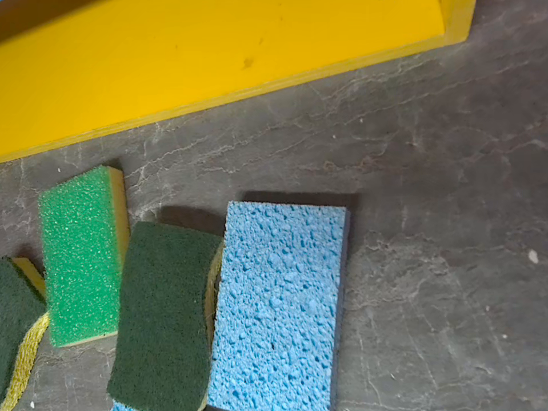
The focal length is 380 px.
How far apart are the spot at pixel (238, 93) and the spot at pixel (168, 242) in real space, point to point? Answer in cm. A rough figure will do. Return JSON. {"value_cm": 11}
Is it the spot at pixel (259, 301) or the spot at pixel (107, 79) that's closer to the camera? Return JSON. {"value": "spot at pixel (259, 301)"}
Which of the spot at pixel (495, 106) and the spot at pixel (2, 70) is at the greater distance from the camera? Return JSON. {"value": "spot at pixel (2, 70)"}
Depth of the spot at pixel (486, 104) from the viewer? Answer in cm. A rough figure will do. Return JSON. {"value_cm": 22}
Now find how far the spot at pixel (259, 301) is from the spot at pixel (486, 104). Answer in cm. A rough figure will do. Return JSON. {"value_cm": 16}
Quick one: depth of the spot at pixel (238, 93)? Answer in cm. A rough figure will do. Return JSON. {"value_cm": 27}
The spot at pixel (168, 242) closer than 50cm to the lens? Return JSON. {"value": true}
